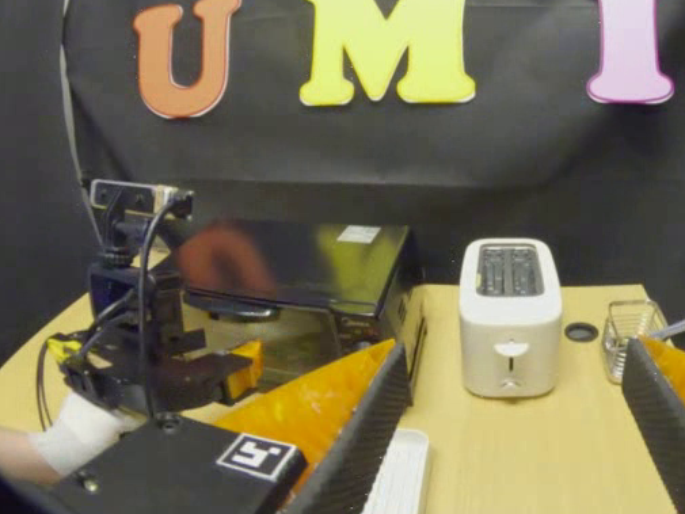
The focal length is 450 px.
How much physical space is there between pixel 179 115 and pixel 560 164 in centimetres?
83.3

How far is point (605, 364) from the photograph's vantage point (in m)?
0.502

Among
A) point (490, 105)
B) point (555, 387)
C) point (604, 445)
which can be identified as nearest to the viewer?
point (604, 445)

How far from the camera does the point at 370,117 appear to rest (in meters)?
0.779

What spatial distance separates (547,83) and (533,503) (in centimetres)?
71.6

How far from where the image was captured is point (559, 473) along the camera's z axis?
377 mm

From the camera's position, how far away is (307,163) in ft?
2.839

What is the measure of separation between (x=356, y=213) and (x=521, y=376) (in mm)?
509

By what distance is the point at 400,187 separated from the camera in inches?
32.01

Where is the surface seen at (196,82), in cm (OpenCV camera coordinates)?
(-35.9, -40.6, 87.0)

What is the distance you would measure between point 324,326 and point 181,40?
0.793 metres

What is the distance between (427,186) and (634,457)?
621mm

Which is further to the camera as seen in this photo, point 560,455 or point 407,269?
point 407,269

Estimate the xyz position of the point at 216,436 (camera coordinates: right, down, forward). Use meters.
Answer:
(-0.032, 0.046, 0.089)

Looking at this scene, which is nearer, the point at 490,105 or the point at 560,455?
the point at 560,455

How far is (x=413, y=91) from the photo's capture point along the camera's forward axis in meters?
0.733

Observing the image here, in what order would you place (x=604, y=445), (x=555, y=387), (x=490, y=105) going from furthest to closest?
(x=490, y=105) → (x=555, y=387) → (x=604, y=445)

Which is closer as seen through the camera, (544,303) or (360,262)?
(544,303)

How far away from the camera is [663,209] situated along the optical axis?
642mm

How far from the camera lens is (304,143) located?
2.786ft

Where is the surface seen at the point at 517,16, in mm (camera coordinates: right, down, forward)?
(278, -473, 599)

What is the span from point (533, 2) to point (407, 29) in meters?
0.239

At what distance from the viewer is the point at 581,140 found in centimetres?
64.1
